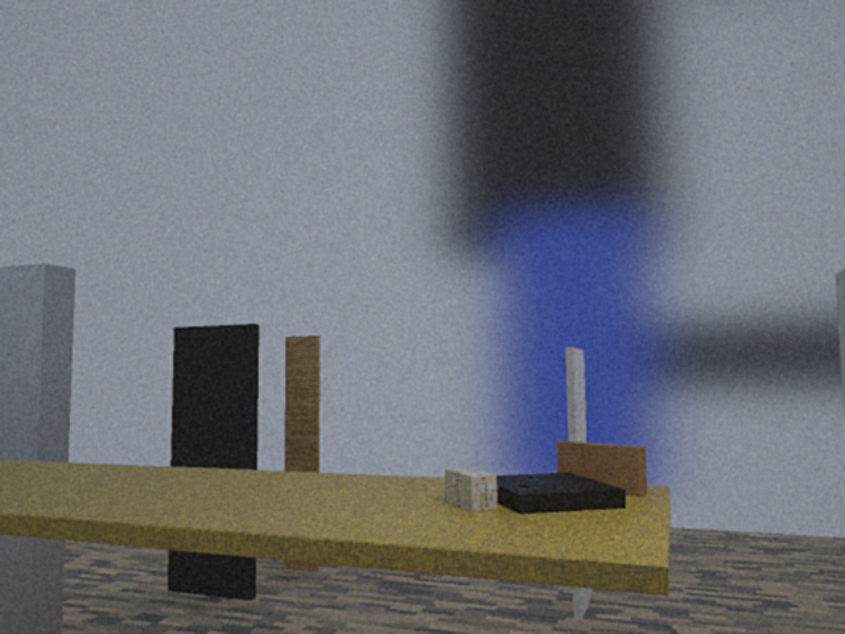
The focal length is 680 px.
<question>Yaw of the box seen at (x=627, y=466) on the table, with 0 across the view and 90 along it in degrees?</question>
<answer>50°.</answer>
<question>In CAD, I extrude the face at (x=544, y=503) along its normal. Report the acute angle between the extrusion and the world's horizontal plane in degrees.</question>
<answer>0°.</answer>
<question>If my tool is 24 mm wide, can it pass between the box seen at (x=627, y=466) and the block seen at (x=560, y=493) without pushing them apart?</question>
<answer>No.</answer>
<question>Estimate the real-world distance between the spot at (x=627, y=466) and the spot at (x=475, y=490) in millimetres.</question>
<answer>282 mm.</answer>
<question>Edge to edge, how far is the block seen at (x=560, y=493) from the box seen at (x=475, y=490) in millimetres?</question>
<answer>19 mm.</answer>
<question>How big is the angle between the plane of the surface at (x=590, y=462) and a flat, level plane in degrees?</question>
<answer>90°.</answer>
